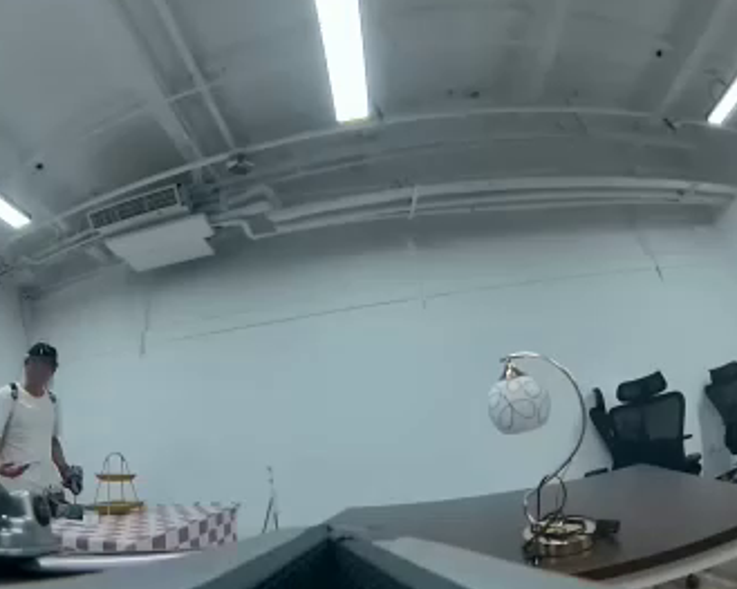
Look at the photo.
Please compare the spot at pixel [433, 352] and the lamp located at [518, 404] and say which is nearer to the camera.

The lamp located at [518, 404] is nearer the lens.

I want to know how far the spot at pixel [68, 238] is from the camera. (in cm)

The spot at pixel [68, 238] sits about 241.6 cm away.

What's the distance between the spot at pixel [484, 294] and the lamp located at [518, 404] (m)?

Best guess: 2.195 m.

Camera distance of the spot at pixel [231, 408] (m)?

The spot at pixel [231, 408] sits about 2.354 m away.

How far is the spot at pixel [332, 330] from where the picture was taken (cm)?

260.3 cm from the camera.

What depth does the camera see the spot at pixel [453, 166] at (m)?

3.020 m.

